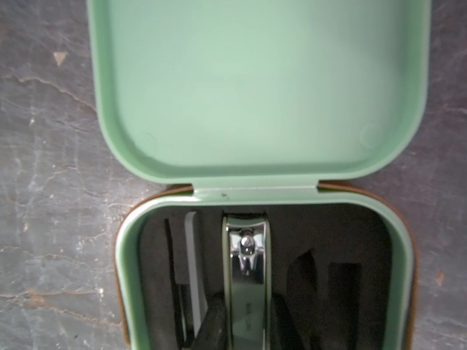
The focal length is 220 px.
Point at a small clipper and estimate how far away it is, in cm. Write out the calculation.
Position in the image: (245, 233)
Endpoints: (225, 302), (270, 301)
Size in the image = √((270 - 225)² + (302 - 301)²) = 45 px
True size ≈ 1.8 cm
Depth = focal length · true size / size in the image = 220 · 1.8 / 45 = 8.8 cm
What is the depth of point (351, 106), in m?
0.080
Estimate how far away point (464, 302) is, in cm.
9.4
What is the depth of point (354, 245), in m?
0.086
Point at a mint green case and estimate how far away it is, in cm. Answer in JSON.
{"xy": [255, 99], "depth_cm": 7.9}
